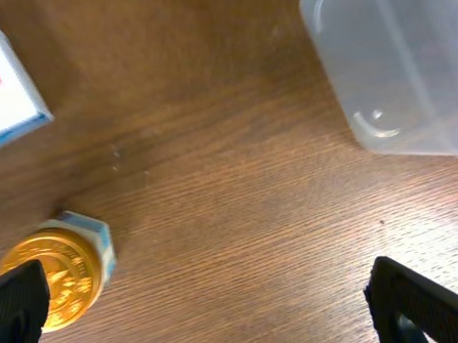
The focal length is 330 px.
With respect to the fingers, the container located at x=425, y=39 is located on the right.
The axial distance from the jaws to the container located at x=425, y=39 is 16 cm.
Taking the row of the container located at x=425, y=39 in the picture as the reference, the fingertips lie below it.
